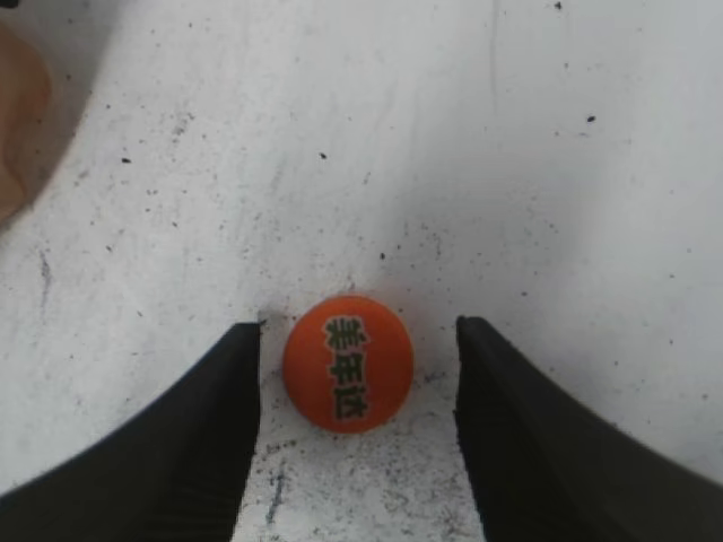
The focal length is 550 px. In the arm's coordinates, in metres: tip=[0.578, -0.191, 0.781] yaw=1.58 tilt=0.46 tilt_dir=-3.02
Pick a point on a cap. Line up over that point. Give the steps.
Cap: pixel (347, 363)
Spot straight below the gripper: (358, 365)
Gap right in the image ~ -0.002 m
Gap up in the image ~ 0.001 m
Image right, in the arm's axes = (cos(yaw), sin(yaw)) = (cos(1.58), sin(1.58)) = (-0.009, 1.000)
Image up, in the arm's axes = (-sin(yaw), cos(yaw)) = (-1.000, -0.009)
Move = gap right * image right + gap up * image up = -0.002 * (-0.009, 1.000) + 0.001 * (-1.000, -0.009) = (-0.001, -0.002) m
New position = tip + move = (0.578, -0.191) + (-0.001, -0.002) = (0.577, -0.193) m
Distance to move = sqrt((-0.001)**2 + (-0.002)**2) = 0.002 m
Lined up before the move (within 0.02 m)? 0.002 < 0.02, so yes
